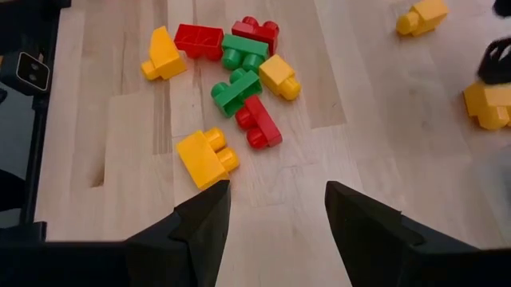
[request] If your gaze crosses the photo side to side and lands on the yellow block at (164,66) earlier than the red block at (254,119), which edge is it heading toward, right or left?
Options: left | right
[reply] right
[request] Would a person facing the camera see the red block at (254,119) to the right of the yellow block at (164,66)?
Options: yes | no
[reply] no
